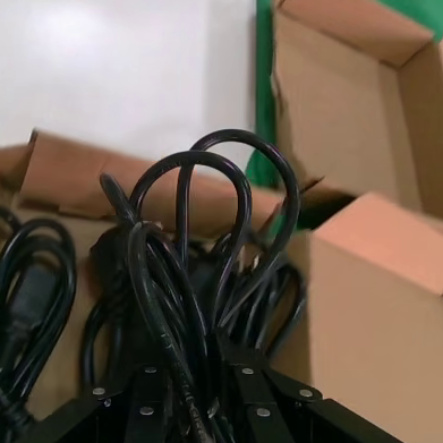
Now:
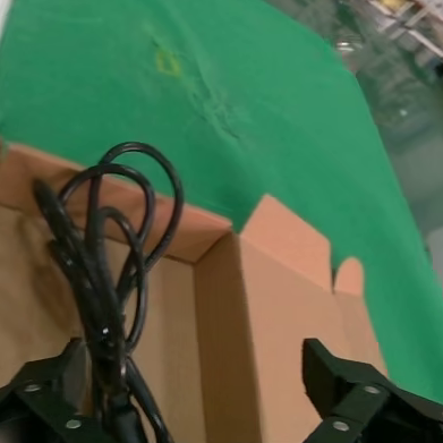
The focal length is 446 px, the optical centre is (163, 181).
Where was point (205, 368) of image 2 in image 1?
[412, 126]
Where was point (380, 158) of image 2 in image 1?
out of view
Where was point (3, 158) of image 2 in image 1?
out of view
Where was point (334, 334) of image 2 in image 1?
out of view
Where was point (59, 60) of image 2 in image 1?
out of view
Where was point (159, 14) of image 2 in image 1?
out of view
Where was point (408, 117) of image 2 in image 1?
out of view
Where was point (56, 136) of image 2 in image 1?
out of view
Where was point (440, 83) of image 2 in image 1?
out of view
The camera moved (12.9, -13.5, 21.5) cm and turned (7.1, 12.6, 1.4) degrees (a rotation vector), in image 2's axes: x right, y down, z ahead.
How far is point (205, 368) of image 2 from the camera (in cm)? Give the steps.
In image 1: (412, 126)
Lens distortion: small
Corrected for the turn = (412, 126) rotated by (-7.1, -12.6, -1.4) degrees = (294, 180)
Shift in y = 180 - 368 = -188 px
Pixels from centre = 180 - 181 = -1 px
Depth = (focal length · move down - pixels from centre · move ahead) / shift = (446 · (-13.5) - (-1) · 21.5) / (-188) = (-6021 - (-21.5)) / (-188) = -5999.5 / (-188) = 31.9 cm
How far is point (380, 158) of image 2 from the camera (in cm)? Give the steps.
In image 1: out of view, so can't triangulate
Depth ≈ 68.6 cm
